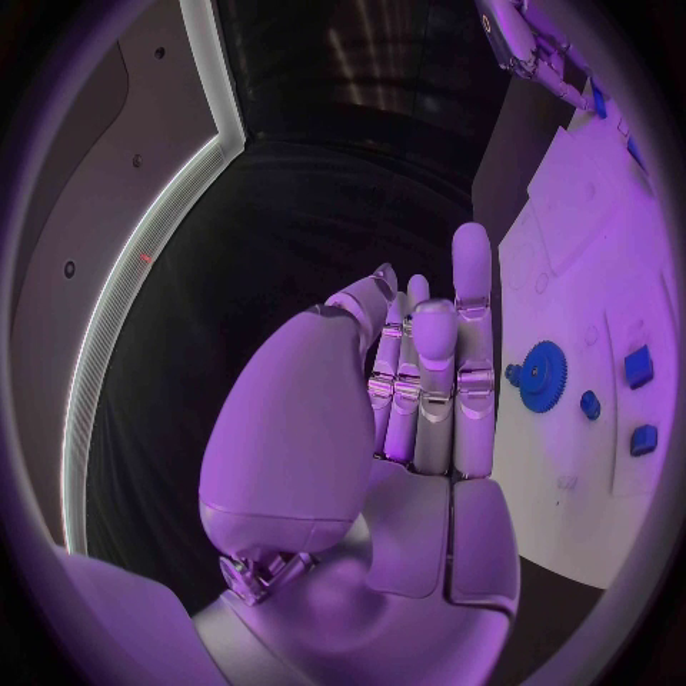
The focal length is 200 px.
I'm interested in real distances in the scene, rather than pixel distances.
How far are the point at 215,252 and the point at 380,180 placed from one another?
85.8cm

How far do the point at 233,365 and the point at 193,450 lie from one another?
30.0 centimetres

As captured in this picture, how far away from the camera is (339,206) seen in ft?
2.55

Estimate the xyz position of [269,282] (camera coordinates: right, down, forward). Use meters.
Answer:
(-0.288, -0.184, 0.686)

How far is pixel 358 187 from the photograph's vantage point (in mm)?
813

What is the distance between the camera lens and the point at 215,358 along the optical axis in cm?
61.6

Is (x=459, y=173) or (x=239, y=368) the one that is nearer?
(x=239, y=368)

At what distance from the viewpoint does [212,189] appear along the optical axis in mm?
986

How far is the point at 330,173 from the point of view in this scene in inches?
34.12

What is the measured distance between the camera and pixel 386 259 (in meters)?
0.68

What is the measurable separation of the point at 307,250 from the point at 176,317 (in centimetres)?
66.2

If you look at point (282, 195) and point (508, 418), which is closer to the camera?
point (508, 418)

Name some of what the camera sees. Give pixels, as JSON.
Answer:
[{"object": "blue gear", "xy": [543, 375]}]

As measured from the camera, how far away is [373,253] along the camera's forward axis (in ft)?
2.25

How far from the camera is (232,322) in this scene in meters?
0.65

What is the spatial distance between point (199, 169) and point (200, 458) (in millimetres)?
1453

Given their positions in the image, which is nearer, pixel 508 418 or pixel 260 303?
pixel 508 418

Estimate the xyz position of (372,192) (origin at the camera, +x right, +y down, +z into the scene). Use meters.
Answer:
(0.124, -0.564, 0.799)
